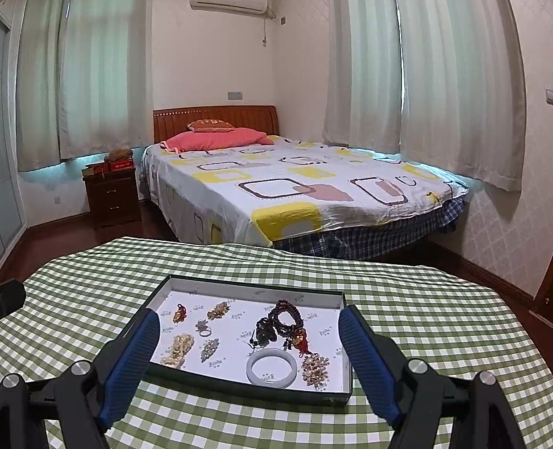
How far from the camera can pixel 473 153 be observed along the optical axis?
1.294m

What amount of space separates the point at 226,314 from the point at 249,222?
30.8 centimetres

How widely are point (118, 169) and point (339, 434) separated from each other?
2.315 m

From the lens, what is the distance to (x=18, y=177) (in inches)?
65.49

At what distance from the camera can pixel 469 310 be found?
449 mm

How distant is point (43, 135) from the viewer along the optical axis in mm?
1657

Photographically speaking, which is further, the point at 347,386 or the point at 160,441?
the point at 347,386

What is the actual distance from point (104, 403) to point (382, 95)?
2099 mm

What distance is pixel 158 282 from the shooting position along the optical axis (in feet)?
1.743

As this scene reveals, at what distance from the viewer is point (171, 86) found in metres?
2.322

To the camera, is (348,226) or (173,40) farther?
(173,40)

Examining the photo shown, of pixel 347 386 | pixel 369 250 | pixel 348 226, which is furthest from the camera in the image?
pixel 369 250

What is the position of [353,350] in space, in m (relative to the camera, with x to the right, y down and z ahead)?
(0.033, 0.051, 0.100)

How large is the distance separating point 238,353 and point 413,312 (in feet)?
1.093

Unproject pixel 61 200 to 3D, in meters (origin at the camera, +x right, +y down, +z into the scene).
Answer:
(-2.021, -0.263, 2.005)

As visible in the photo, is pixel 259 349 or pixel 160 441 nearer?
pixel 160 441

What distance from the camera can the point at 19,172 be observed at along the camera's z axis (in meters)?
1.655

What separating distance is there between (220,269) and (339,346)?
0.311 meters

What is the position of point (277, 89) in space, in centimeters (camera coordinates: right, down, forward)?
(4.7, -155.6, 288.4)

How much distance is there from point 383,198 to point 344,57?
1522 mm

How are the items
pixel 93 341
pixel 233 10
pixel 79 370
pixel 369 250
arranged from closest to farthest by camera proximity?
pixel 79 370
pixel 93 341
pixel 369 250
pixel 233 10

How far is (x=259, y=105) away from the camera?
113.73 inches

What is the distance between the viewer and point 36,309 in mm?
389
